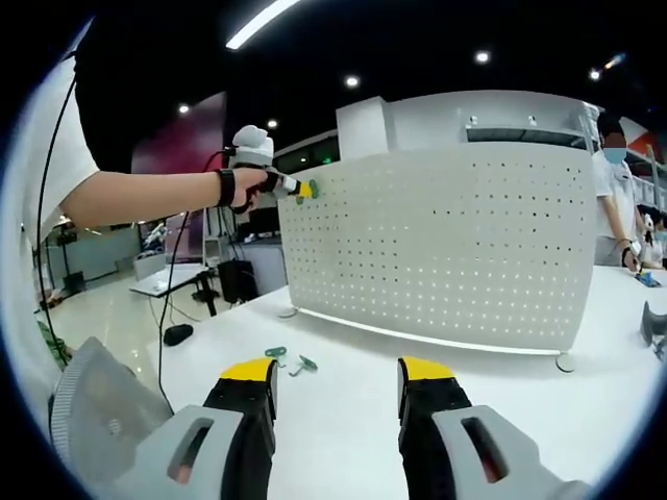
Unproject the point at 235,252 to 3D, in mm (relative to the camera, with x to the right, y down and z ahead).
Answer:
(-1421, -70, 2852)

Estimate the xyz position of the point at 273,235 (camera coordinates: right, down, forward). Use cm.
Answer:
(-91.9, -31.5, 310.7)

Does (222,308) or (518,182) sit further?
(222,308)

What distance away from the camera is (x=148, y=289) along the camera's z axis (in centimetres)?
56.2

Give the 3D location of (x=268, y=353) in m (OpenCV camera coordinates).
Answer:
(-0.135, 0.189, 0.390)

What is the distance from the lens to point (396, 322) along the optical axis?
0.432m

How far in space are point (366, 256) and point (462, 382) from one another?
0.300 metres

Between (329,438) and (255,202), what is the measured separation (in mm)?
390

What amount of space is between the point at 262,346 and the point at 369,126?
9.310 ft

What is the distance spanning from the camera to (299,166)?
13.711 feet

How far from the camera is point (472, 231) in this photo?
0.308 metres

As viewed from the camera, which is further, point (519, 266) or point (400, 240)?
point (400, 240)

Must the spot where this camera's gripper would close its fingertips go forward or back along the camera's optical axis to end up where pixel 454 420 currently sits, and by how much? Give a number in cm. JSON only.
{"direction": "back", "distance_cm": 8.0}

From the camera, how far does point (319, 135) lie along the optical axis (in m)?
3.726

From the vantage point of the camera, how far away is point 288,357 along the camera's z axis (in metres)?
0.396

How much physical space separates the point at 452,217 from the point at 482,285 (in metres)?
0.128

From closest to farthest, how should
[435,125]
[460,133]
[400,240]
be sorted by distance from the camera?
[400,240] → [460,133] → [435,125]

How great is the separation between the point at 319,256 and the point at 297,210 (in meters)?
0.125

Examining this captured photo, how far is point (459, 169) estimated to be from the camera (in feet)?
0.975

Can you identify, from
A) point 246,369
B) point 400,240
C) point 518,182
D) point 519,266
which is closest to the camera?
point 246,369

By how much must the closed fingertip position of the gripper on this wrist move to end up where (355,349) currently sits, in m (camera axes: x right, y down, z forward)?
(0.027, 0.127, 0.283)

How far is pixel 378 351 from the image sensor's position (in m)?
0.394

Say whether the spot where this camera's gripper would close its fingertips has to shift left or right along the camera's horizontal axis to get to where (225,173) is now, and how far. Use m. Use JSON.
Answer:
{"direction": "left", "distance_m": 0.176}

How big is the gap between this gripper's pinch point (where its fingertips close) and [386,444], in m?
0.188

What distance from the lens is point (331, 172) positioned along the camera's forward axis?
17.45 inches

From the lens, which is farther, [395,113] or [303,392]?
[395,113]

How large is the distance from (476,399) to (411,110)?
3135mm
